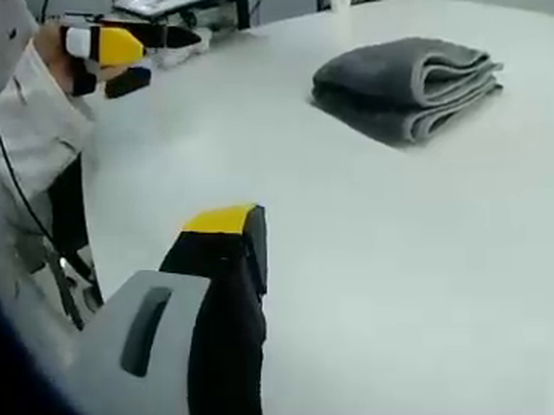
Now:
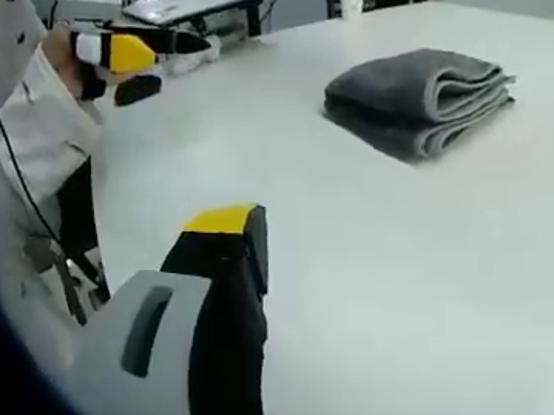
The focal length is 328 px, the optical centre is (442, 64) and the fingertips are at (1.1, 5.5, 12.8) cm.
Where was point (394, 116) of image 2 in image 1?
[383, 102]
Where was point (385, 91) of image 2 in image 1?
[374, 77]
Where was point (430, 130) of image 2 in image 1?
[417, 114]
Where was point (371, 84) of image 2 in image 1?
[360, 70]
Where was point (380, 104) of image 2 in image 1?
[369, 89]
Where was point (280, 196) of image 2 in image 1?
[272, 191]
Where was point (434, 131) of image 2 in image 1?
[421, 116]
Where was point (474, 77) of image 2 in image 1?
[462, 63]
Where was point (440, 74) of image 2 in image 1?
[427, 59]
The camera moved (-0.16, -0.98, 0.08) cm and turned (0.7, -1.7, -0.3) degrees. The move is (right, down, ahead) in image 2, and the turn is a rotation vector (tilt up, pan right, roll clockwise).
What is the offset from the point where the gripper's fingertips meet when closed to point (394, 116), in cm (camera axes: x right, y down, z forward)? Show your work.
In image 1: (383, 102)
Lens distortion: small
Without the rotation = (383, 102) rotated by (-0.7, 1.7, 0.3) degrees = (393, 106)
Disparity in y = 106 - 116 = -10 px
Pixels from centre = 106 - 64 = 42 px
Depth = (focal length * move down - pixels from centre * move ahead) / disparity = (328 * (-0.98) - 42 * 0.08) / (-10) = (-321.44 - 3.36) / (-10) = -324.8 / (-10) = 32.5 cm
Right of the camera = (x - centre x) * depth / focal length = (394 - 442) * 32.5 / 328 = -4.8 cm
Down from the camera = (y - centre y) * depth / focal length = (116 - 64) * 32.5 / 328 = 5.2 cm
From the fingertips = (right, down, depth) - fingertips = (-4.8, 5.2, 32.5) - (1.1, 5.5, 12.8) = (-5.9, -0.3, 19.7) cm
Would the fingertips close on that exact spot? no
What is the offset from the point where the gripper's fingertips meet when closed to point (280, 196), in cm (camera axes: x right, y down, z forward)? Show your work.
In image 1: (272, 191)
Lens distortion: too large to triangulate
Depth by eye: about 24.4 cm
Right of the camera: about -14.1 cm
Down from the camera: about 11.5 cm
From the fingertips = (right, down, depth) - fingertips = (-14.1, 11.5, 24.4) - (1.1, 5.5, 12.8) = (-15.2, 6.0, 11.6) cm
Would the fingertips close on that exact spot? no
